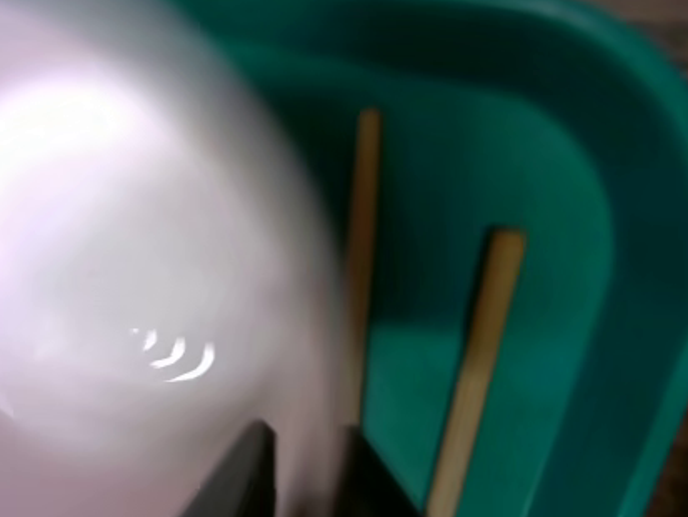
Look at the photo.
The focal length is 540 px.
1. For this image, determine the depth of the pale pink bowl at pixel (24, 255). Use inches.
~4.6 in
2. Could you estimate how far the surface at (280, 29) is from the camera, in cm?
~10.6 cm
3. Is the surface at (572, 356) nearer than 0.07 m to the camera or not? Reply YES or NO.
NO
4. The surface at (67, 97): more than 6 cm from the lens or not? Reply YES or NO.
YES
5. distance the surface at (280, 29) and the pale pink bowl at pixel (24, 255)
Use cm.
~7.6 cm
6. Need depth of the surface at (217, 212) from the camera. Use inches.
~4.5 in
